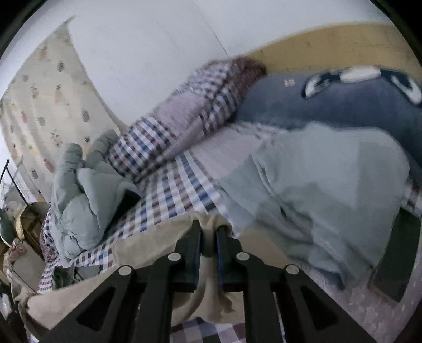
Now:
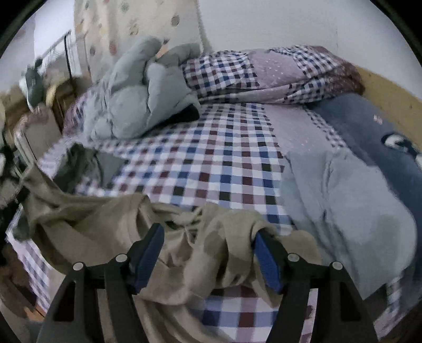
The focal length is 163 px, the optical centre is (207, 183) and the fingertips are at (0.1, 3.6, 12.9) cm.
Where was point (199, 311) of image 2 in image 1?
out of view
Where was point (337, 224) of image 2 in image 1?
[301, 211]
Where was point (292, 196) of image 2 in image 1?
[243, 217]
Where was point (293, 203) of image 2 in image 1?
[247, 223]
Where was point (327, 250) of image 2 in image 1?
[305, 243]
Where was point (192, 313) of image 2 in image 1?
out of view
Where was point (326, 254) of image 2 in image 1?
[306, 248]
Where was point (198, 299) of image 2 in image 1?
out of view
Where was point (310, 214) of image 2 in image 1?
[268, 221]
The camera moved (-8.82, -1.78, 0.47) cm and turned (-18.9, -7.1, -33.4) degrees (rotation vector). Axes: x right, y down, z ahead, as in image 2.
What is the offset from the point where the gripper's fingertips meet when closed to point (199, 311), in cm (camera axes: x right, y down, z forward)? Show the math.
Match in image 1: out of view, so can't triangulate
Depth ≈ 16.9 cm
Right of the camera ≈ -1.1 cm
Down from the camera ≈ 17.4 cm
From the fingertips = (right, down, depth) − fingertips = (-1.1, 17.4, 16.9) − (0.1, 3.6, 12.9) = (-1.2, 13.8, 4.0) cm
Is that point where the fingertips would close? no
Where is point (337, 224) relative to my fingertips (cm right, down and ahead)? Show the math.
Match in image 1: (301, 211)
Lens distortion: too large to triangulate
Depth ≈ 20.5 cm
Right of the camera ≈ 22.3 cm
Down from the camera ≈ 7.1 cm
From the fingertips = (right, down, depth) − fingertips = (22.3, 7.1, 20.5) − (0.1, 3.6, 12.9) = (22.2, 3.5, 7.6) cm
Is that point where the fingertips would close? no
